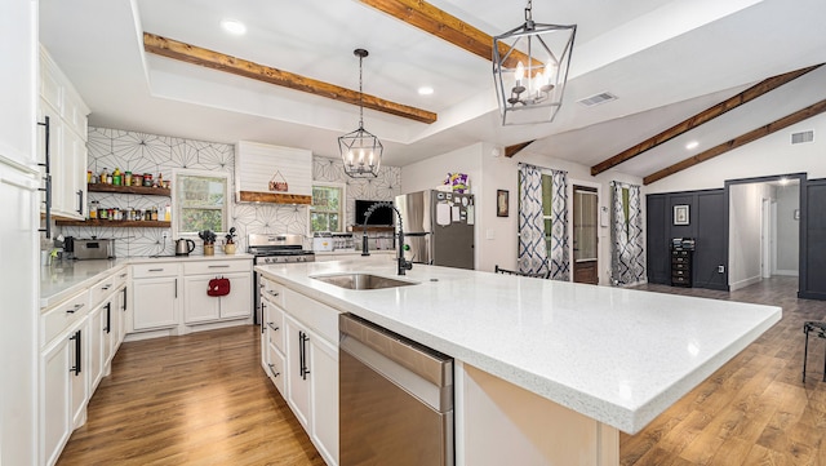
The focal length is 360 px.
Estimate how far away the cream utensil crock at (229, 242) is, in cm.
467.8
